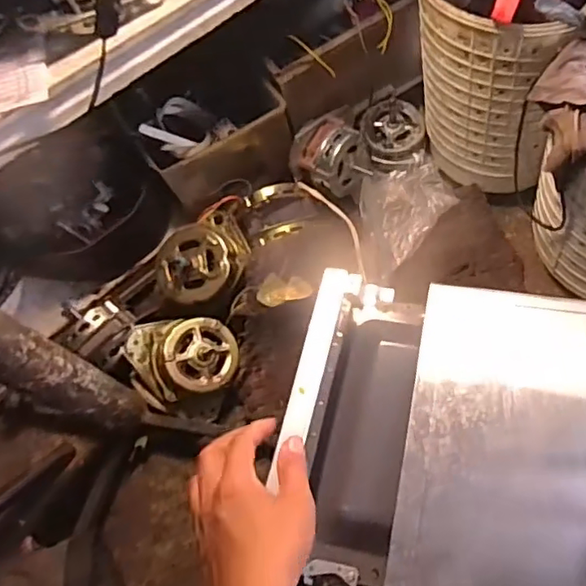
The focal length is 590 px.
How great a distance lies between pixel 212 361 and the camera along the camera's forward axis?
2.940 ft

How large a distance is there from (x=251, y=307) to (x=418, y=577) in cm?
45.8

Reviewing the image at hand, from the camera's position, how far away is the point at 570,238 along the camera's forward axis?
2.444 feet

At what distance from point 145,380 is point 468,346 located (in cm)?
48.7

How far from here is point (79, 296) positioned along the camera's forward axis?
0.989m

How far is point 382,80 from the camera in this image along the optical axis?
101.2cm

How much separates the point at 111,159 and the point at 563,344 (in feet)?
2.321

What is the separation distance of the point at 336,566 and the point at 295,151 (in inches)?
23.65

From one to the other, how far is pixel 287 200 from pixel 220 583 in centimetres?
61.5

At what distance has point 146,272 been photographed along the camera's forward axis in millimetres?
985

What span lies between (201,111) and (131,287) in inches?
12.02

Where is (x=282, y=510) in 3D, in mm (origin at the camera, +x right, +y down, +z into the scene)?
(-1, 157, 453)

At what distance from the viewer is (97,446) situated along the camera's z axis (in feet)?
3.191

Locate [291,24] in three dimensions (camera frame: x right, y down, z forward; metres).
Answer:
(0.005, -0.445, 0.951)

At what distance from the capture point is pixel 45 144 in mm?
915

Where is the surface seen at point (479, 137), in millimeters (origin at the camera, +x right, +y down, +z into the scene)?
(289, -241, 846)

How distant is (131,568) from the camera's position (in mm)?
866

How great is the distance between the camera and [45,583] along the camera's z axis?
760 millimetres
